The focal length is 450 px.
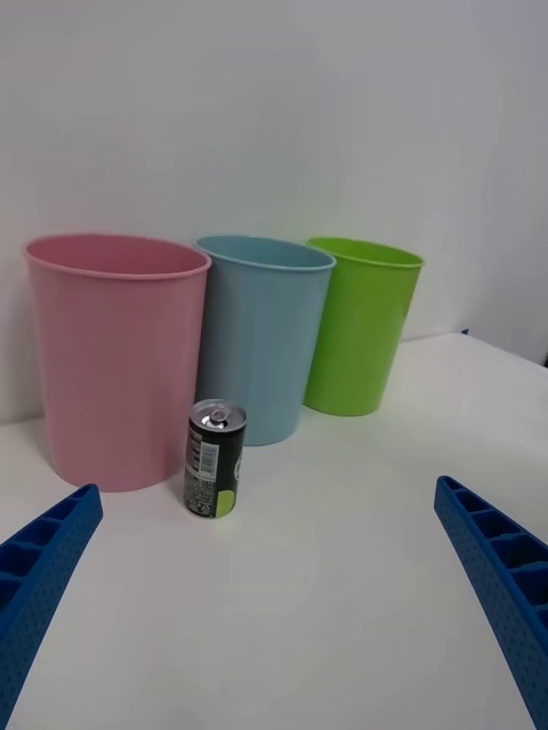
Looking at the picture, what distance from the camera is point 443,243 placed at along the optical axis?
0.86 metres

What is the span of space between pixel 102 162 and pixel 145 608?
0.42m

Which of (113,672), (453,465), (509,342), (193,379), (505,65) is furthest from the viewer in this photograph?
(509,342)

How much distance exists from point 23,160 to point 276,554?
0.44 m

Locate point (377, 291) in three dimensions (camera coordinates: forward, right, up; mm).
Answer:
(562, 132, 95)

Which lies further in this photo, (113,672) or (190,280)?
(190,280)

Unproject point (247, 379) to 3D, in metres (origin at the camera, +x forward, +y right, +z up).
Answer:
(0.505, -0.028, -0.013)

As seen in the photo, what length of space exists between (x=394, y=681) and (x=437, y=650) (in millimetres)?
45

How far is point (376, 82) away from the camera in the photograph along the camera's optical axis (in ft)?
2.02

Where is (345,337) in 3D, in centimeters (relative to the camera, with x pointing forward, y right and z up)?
(58.9, 9.6, 4.0)

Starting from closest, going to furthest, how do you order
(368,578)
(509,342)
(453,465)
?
1. (368,578)
2. (453,465)
3. (509,342)

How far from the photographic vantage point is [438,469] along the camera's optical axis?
0.55 metres

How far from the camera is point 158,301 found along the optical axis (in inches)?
14.65

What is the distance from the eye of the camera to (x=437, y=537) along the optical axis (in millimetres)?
434

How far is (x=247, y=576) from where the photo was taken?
37.1 centimetres

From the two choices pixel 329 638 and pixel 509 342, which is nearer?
pixel 329 638

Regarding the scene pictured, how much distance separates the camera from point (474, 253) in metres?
0.94

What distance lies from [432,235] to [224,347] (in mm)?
537

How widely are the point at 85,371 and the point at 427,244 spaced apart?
67.9 cm

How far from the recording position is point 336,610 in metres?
0.35

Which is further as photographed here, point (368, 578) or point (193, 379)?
point (193, 379)

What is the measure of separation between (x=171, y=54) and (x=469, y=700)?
614 millimetres

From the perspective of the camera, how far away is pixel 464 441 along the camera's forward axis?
0.61m
